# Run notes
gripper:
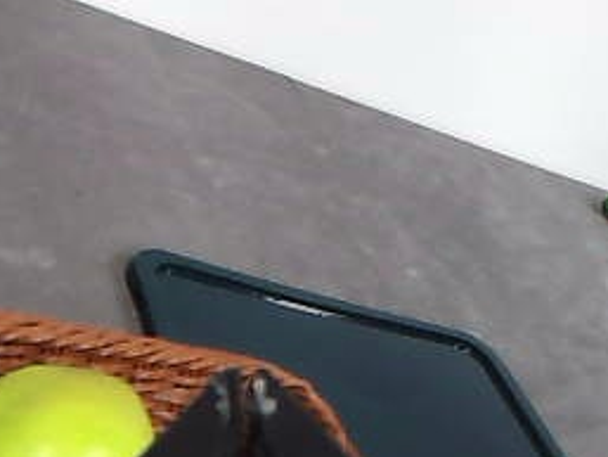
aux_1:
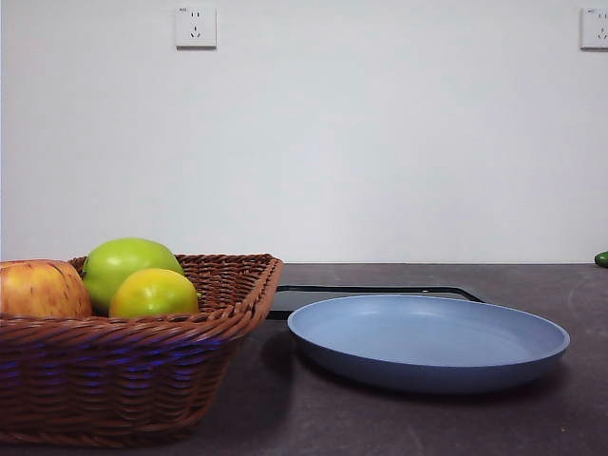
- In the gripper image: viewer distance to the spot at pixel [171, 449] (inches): 4.2
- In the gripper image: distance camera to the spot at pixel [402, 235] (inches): 31.8
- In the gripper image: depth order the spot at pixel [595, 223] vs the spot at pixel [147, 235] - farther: spot at pixel [595, 223]
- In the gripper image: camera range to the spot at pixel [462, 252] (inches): 33.3
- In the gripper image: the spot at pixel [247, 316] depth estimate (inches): 23.3
